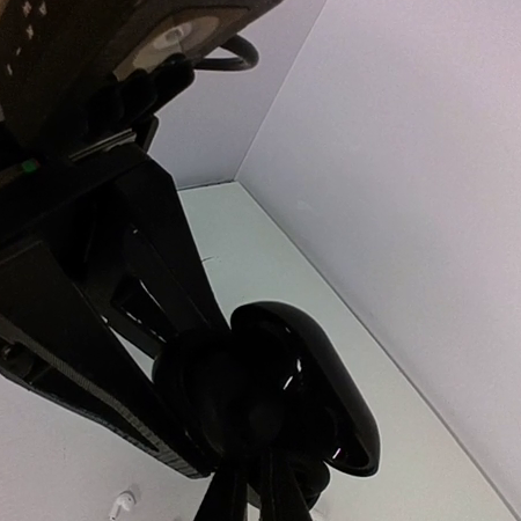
Input: Along the approach direction, how far must the gripper still advance to reach the open case located at [236, 400]? I need it in cm. Just the number.
Output: 0.9
Input: Sideways and up-down adjustment to point the claw at the open case located at [236, 400]? I need it in cm. Just the number. Positive means right and up.
Output: (-0.2, 1.8)
